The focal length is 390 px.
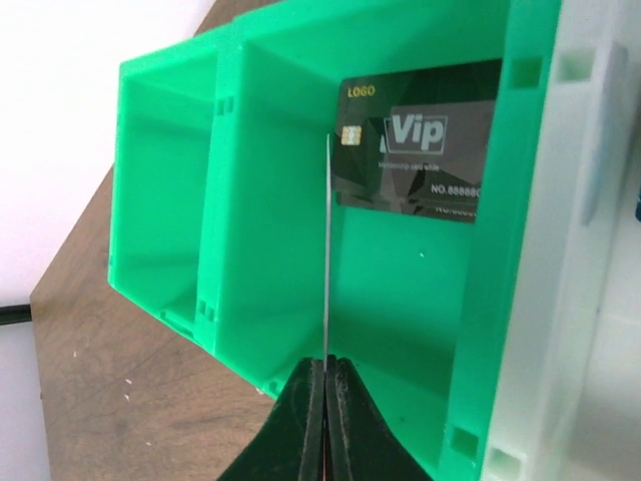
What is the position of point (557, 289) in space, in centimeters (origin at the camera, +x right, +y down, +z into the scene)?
(5.1, 1.0, 8.3)

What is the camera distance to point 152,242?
0.863ft

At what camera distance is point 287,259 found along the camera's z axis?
191 mm

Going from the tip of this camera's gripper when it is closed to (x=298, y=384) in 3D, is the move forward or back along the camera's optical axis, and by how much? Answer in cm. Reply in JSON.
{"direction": "back", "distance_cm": 1.8}

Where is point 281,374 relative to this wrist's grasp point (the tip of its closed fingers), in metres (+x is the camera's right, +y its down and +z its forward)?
(-0.020, 0.033, 0.101)

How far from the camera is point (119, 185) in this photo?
0.798 ft

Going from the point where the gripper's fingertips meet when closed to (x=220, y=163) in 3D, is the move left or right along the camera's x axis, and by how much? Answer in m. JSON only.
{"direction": "left", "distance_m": 0.043}

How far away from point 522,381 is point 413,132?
0.362 feet

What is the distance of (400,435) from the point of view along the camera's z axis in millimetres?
174

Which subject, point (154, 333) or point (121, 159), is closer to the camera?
point (121, 159)

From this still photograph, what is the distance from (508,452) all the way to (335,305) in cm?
13.7

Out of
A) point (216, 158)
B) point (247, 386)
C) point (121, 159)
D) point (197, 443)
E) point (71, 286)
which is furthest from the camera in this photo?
point (71, 286)

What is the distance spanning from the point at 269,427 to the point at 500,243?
0.065 m

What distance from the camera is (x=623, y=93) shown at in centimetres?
9.8

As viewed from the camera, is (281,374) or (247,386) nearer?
(281,374)

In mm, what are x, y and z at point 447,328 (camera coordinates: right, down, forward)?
(59, 40, 179)

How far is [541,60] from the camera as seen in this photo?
3.33 inches

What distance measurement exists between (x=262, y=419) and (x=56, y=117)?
13.07 inches

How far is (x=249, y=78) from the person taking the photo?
0.158m

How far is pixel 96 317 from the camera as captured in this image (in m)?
0.492

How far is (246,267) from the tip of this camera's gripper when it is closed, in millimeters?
88

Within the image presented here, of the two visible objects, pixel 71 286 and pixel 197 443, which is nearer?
pixel 197 443

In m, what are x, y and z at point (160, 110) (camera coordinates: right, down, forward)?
(-0.102, -0.084, 0.251)

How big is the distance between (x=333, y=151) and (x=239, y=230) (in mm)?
64

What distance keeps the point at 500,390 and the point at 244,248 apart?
114 millimetres

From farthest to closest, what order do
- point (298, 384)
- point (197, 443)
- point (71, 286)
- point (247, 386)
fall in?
point (71, 286) → point (197, 443) → point (247, 386) → point (298, 384)

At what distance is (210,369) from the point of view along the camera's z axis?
316 mm
